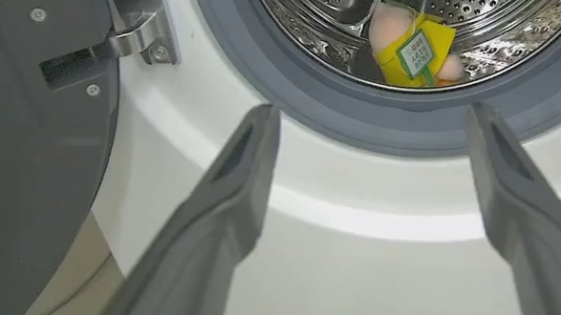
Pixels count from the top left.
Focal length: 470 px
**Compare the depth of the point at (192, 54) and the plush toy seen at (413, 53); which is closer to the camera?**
point at (192, 54)

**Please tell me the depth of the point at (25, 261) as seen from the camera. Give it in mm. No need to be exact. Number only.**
367

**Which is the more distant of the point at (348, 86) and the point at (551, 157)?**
point at (348, 86)

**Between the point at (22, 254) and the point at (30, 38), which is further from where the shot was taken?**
point at (22, 254)

